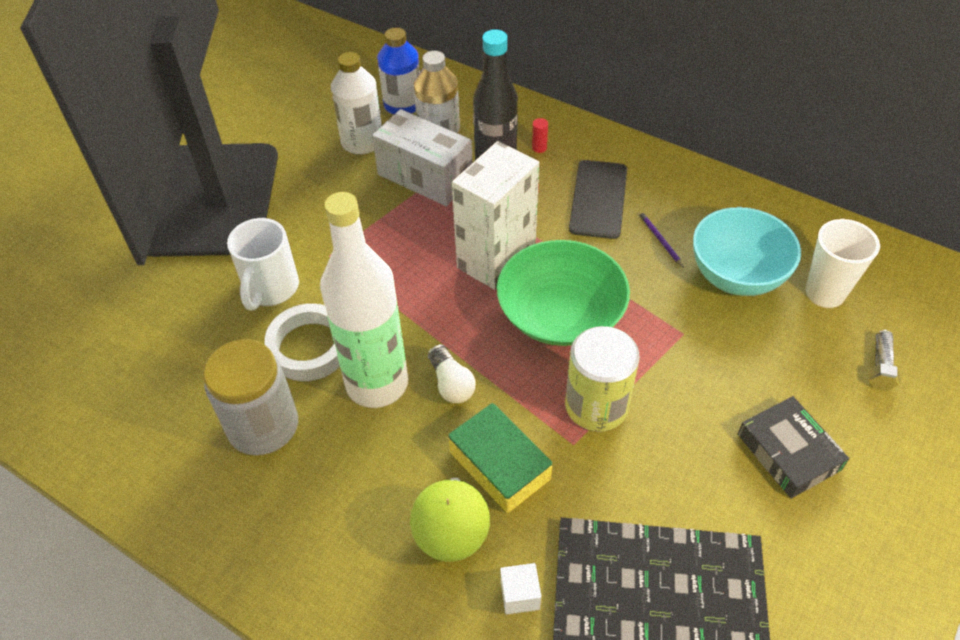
Depth reading at the bulb seen at (451, 376)? Report lengths in centimeters. Round it. Number only. 102
Give me the depth of the bottle seen at (398, 72). Report lengths in centimeters. Round it. Number only. 131
What's the spatial distance between the bulb seen at (451, 376) and the bottle seen at (398, 72)? Report lengths in centimeters. Round it. Number only. 53
Using depth, how far is pixel (860, 61) from the box seen at (494, 211)? Report lengths in centimeters. Round it. Number only. 59
Is the separation between the box seen at (494, 211) and the camera under 190 centimetres? (Y/N) Y
How much farther from the viewer is pixel (487, 22) than pixel (91, 104)? Report lengths in centimeters. Round it. Number only. 68
How far away does pixel (364, 259) sit from the point where this was shot? Report lengths in centimeters. Round it. Number only. 88
